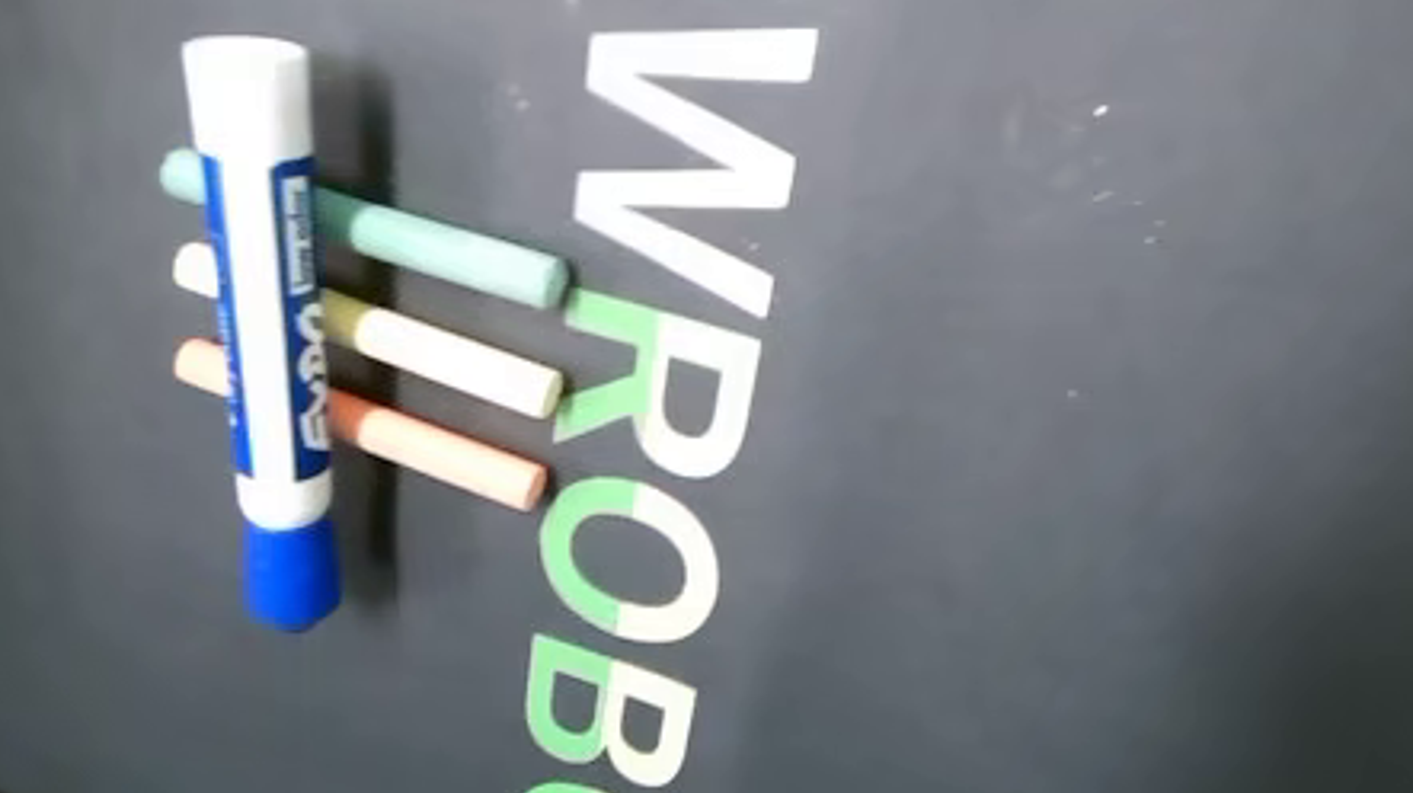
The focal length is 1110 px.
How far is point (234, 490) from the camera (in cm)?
25.2
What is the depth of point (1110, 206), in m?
0.18
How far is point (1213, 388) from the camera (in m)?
0.18
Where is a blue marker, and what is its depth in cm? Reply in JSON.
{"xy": [250, 84], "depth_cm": 18.2}
